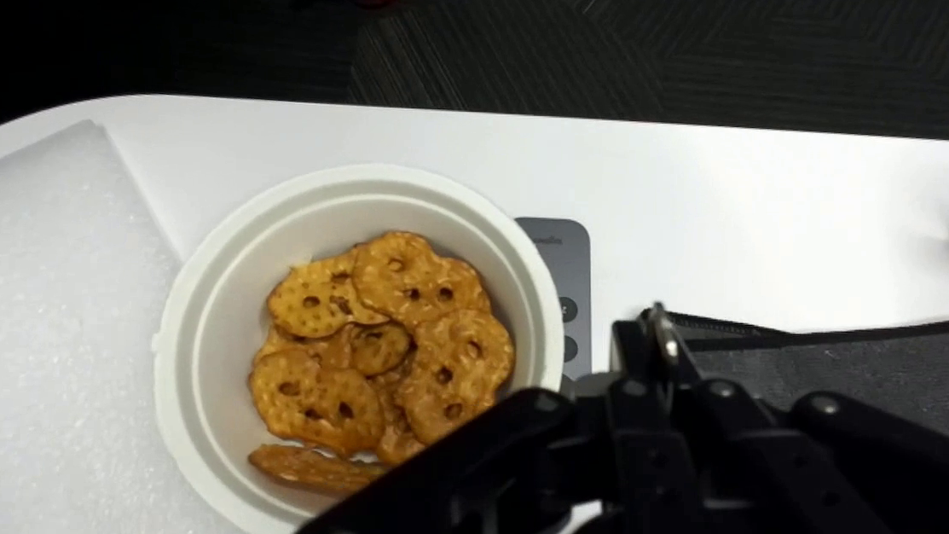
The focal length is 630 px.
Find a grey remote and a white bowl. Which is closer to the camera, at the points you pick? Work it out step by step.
Grey remote: at (559, 235), depth ≈ 31.9 cm
White bowl: at (332, 207), depth ≈ 26.9 cm
Compare the depths: 26.9 < 31.9
Closer: white bowl
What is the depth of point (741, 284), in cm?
32.5
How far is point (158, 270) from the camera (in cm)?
29.7
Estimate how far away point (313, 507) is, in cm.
23.0
